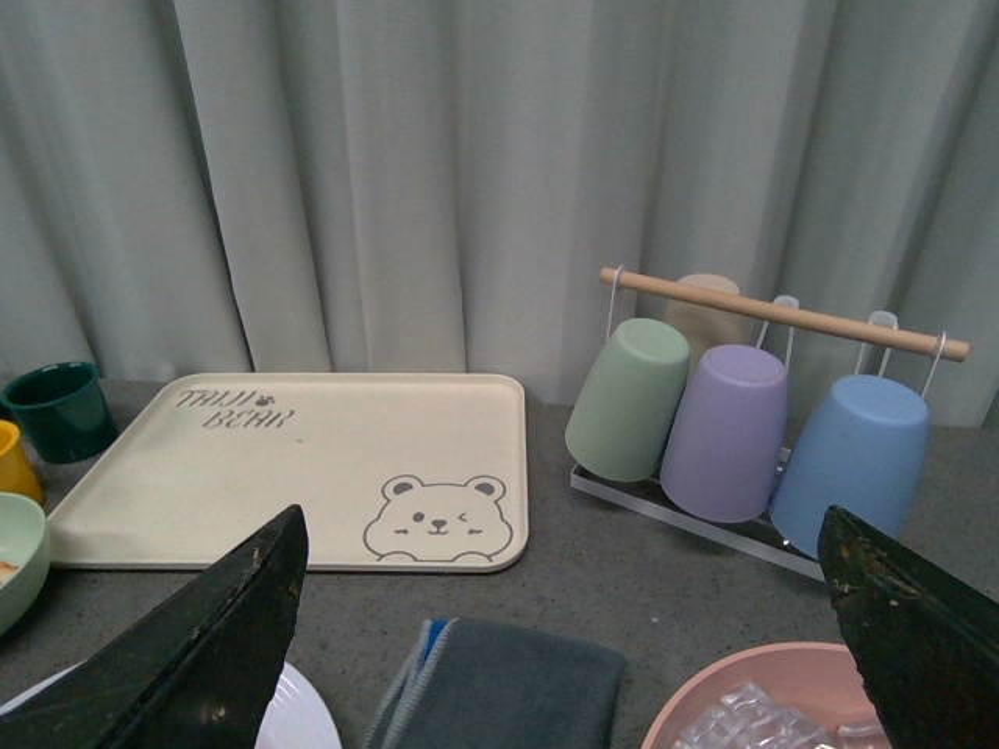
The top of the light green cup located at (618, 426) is 0.162 m above the tabletop.
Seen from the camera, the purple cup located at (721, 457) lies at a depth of 0.408 m.
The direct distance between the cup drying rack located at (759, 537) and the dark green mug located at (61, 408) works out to 0.599 m.
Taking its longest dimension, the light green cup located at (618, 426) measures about 0.122 m.
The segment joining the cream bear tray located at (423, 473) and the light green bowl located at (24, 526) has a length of 0.298 m.
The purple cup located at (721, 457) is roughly 0.069 m across.
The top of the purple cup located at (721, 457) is 0.162 m above the tabletop.
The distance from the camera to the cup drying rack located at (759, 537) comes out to 0.472 m.
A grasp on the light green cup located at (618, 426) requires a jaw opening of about 0.068 m.
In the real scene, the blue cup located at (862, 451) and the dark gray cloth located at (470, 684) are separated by 0.267 m, point to point.
